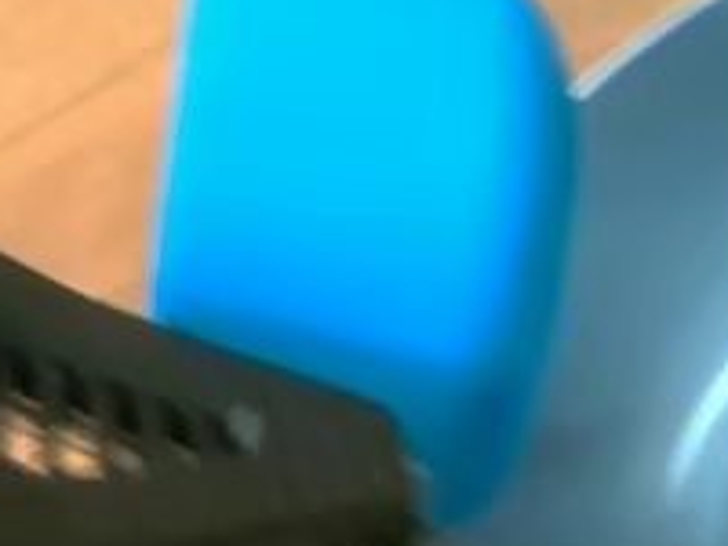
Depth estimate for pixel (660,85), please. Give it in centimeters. About 25.5 cm
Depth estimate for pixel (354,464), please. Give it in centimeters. About 10.7 cm
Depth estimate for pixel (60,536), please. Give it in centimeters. About 8.5 cm
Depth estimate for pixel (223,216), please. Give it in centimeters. About 12.4 cm
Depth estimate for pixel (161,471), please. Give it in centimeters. About 9.5 cm
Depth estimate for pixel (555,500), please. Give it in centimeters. About 25.9 cm
